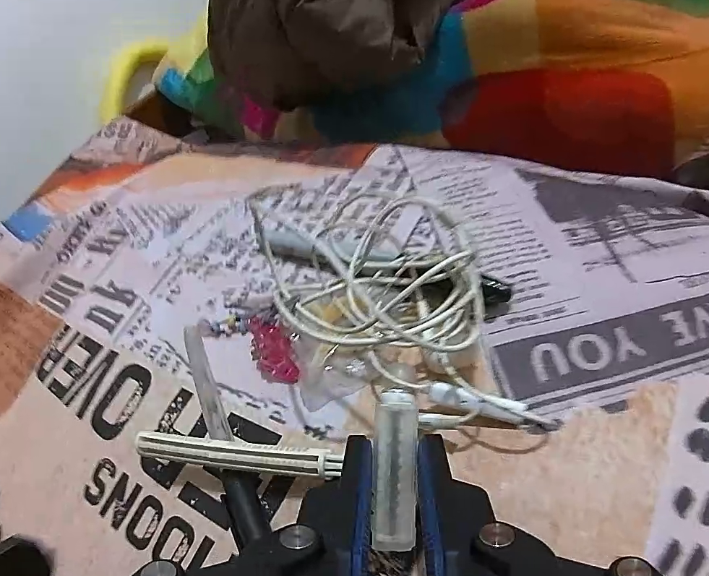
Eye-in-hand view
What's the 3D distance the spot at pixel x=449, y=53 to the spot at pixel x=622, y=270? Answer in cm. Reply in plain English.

The spot at pixel x=449, y=53 and the spot at pixel x=622, y=270 are 21.8 cm apart.

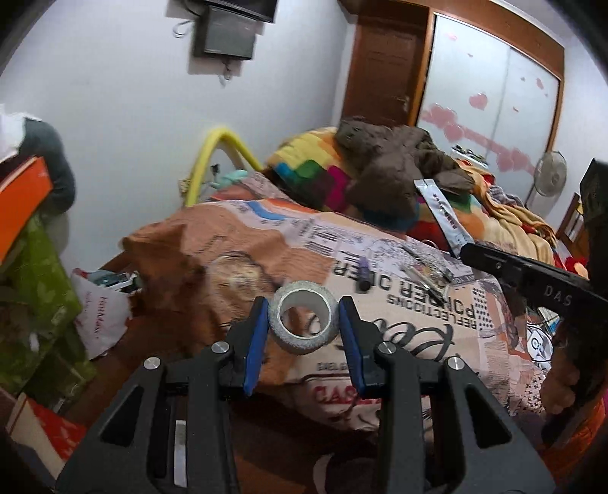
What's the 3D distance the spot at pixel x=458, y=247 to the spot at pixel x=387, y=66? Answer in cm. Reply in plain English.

The spot at pixel x=458, y=247 and the spot at pixel x=387, y=66 are 295.1 cm apart.

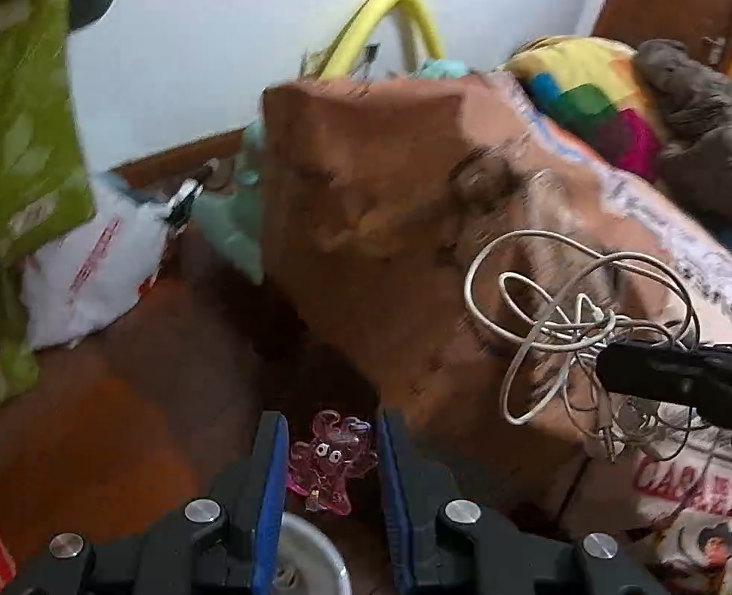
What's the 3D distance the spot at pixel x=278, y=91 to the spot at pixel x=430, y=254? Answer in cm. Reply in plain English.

The spot at pixel x=278, y=91 and the spot at pixel x=430, y=254 are 23.3 cm apart.

